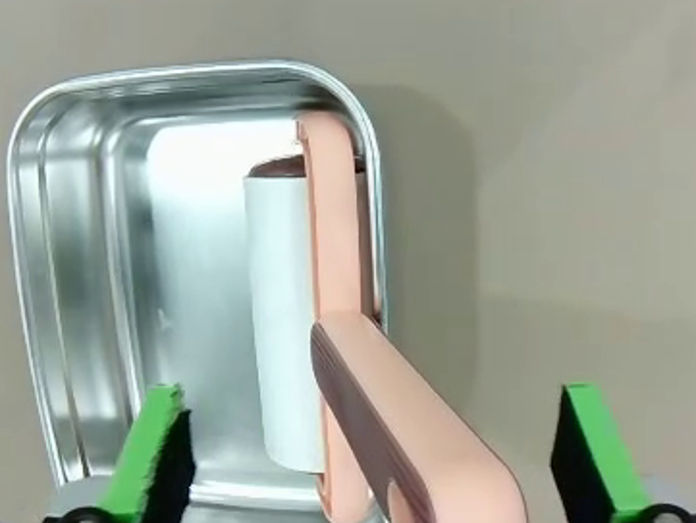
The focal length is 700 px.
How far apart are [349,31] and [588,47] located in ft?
0.283

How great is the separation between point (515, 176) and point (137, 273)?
0.500 ft

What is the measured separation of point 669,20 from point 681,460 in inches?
6.73

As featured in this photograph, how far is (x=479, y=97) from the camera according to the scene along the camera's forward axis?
240 mm

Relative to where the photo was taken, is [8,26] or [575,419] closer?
[575,419]

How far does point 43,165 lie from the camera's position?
0.751 feet

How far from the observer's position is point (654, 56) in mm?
225

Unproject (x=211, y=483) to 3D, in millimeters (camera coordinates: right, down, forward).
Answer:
(-59, 95, 288)

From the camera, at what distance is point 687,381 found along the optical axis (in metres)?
0.245

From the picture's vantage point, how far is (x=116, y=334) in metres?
0.275

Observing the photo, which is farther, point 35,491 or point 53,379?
point 35,491

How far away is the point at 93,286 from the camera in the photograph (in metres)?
0.265

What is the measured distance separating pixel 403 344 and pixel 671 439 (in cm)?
11.4

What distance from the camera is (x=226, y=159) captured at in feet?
0.855

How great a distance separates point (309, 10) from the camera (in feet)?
0.802

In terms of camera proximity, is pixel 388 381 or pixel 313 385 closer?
pixel 388 381

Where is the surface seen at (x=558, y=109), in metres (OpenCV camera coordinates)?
(0.074, -0.054, 0.235)

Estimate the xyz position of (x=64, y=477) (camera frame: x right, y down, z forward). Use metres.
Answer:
(-0.106, 0.081, 0.239)

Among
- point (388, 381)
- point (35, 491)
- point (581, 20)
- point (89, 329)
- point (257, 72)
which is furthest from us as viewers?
point (35, 491)

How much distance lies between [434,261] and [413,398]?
0.340 ft

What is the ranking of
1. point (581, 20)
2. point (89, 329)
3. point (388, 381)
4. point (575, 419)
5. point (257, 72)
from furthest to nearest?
point (89, 329) → point (581, 20) → point (257, 72) → point (388, 381) → point (575, 419)

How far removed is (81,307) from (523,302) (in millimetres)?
167

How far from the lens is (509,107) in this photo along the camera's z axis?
0.238m
